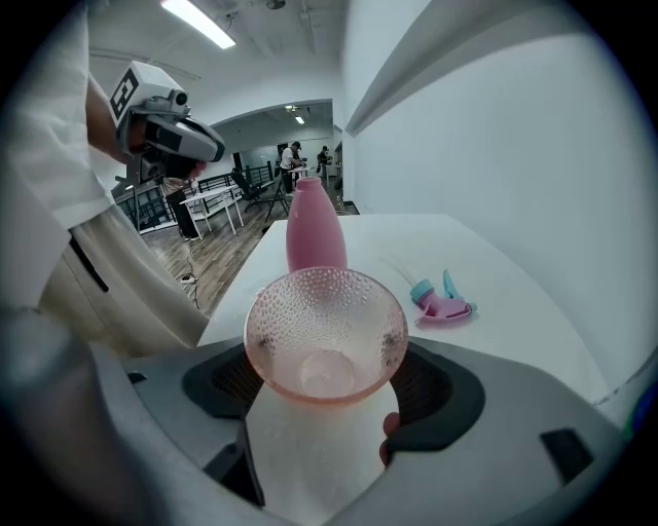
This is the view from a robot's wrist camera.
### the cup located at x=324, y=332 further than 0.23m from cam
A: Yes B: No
B

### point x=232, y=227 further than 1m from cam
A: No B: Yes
B

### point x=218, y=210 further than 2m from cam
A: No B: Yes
B

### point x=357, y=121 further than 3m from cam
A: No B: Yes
A

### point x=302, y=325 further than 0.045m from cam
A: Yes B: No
A

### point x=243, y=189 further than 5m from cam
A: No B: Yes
A

